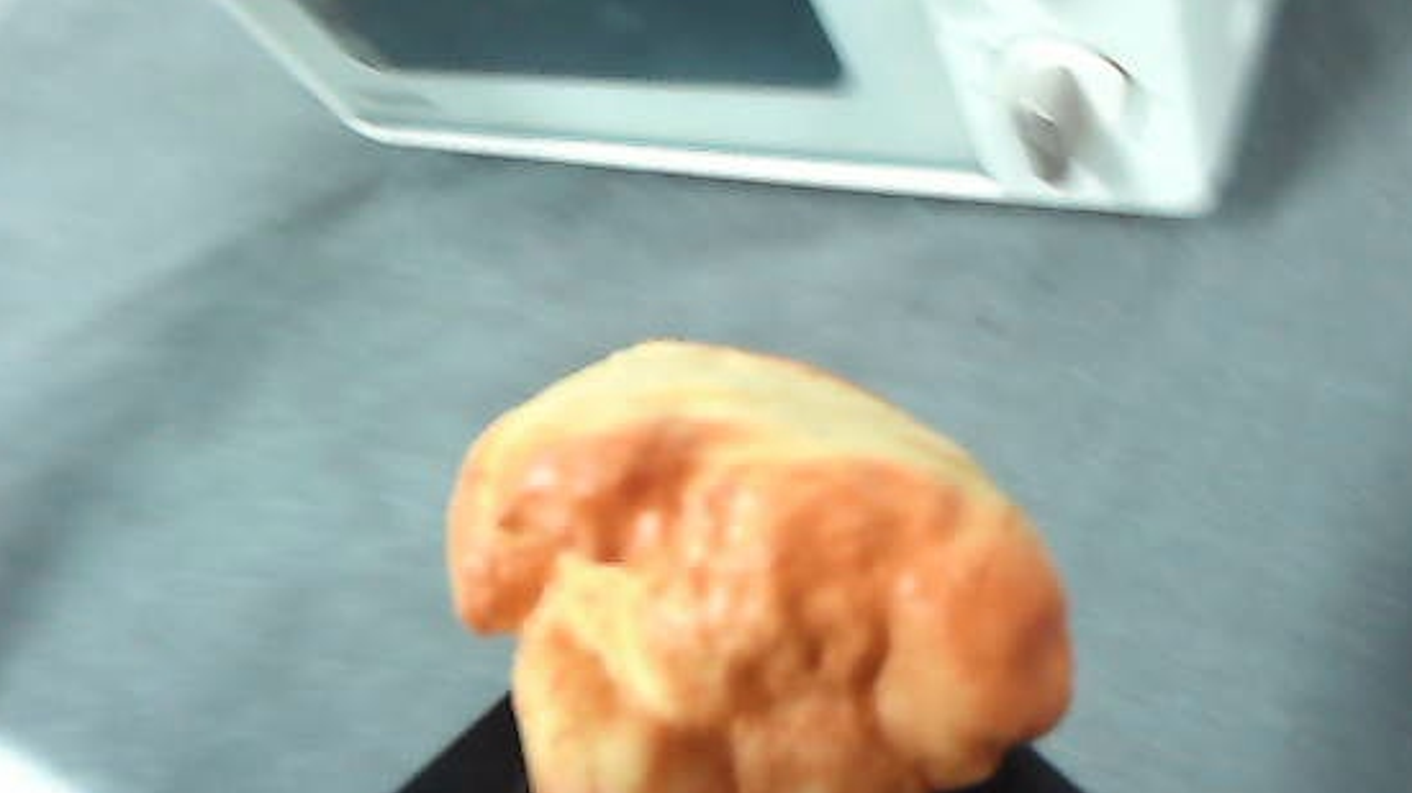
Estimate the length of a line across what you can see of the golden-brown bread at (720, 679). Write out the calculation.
Physical size ≈ 4.2 cm
Edge pixels: (533, 786), (1019, 509)
Size in the image = √((1019 - 533)² + (786 - 509)²) = 559 px
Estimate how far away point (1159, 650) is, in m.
0.31
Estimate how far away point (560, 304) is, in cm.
45.8
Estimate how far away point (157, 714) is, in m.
0.43
